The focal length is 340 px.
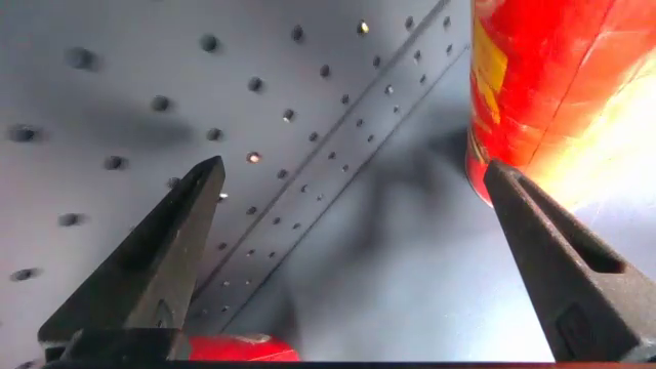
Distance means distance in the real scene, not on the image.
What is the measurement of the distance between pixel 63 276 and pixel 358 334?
152 millimetres

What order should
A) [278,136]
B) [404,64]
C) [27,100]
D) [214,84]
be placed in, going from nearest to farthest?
[27,100] → [214,84] → [278,136] → [404,64]

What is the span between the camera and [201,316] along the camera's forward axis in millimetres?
203

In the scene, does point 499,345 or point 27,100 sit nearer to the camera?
point 27,100

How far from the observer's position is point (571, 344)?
0.08 meters

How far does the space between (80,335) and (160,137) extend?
0.07 metres

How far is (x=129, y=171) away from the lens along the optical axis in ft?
0.37

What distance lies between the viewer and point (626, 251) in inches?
6.47

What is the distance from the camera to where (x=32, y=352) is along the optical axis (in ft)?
0.44

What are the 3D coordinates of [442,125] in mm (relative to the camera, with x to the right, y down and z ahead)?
(73, -41, 215)

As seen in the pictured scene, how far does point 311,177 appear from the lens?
192 millimetres

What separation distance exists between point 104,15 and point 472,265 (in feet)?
0.64

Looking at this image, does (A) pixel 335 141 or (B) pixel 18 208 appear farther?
(A) pixel 335 141

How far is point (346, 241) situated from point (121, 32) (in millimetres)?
165

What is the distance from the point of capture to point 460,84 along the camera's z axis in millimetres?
217

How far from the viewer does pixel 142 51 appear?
0.303ft

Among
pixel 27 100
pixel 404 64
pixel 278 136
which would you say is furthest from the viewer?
pixel 404 64

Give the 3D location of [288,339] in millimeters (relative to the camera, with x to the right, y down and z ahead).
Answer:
(-26, 96, 212)

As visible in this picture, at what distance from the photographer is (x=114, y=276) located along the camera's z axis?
0.249 ft

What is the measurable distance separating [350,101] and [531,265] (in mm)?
112

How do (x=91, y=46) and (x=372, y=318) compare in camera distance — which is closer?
(x=91, y=46)

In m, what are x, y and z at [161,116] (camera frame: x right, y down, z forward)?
(-0.055, -0.024, 0.109)

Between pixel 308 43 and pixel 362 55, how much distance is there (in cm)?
3.6
